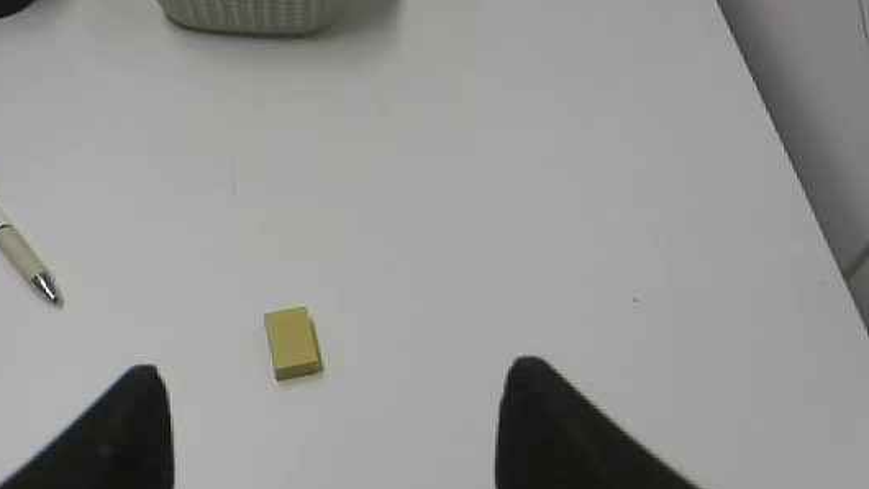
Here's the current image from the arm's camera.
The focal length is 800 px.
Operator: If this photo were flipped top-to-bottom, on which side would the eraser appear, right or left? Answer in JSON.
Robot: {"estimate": "left"}
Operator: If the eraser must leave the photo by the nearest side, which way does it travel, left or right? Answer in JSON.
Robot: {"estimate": "left"}
